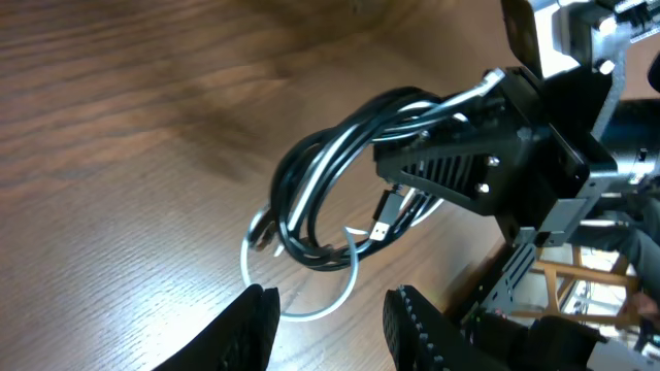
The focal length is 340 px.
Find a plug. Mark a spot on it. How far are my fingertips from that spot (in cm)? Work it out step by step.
Where the fingertips would meet: at (329, 304), depth ~ 9.5 cm
Plug: at (386, 214), depth ~ 21.4 cm
Ahead = object depth - fingertip depth = 21.4 - 9.5 = 11.9 cm
Right of the fingertips ~ 3.5 cm
Down from the fingertips ~ -1.5 cm
Total distance = sqrt(ahead**2 + right**2 + down**2) = sqrt(11.9**2 + 3.5**2 + (-1.5)**2) = 12.5 cm
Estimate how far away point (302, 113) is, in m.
0.330
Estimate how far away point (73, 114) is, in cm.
22.8
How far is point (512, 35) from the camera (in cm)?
16.8
